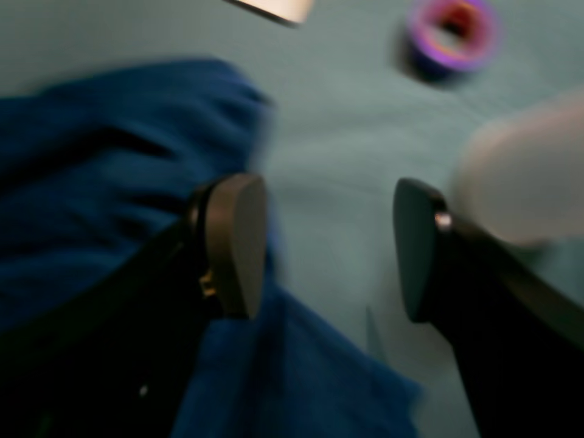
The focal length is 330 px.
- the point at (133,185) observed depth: 19.7 centimeters
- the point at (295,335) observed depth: 19.2 centimeters
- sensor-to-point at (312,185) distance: 20.1 centimeters
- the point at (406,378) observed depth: 19.2 centimeters
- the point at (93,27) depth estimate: 20.9 centimeters
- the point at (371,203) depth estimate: 20.0 centimeters
